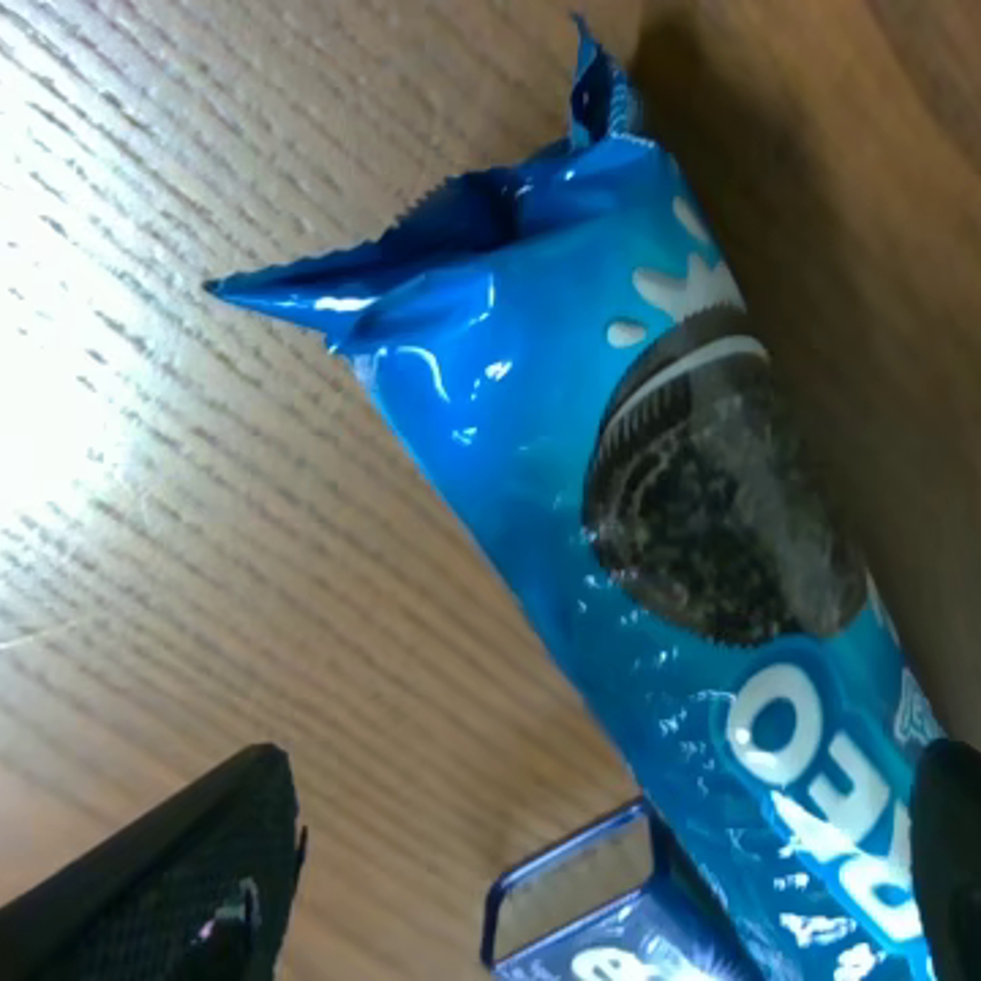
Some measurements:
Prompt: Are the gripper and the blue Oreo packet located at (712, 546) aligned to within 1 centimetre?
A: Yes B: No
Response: B

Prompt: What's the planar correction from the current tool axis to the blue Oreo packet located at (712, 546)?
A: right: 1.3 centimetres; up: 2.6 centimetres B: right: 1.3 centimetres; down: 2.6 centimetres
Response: A

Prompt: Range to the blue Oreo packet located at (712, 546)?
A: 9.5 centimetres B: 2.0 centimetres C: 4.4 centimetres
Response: A

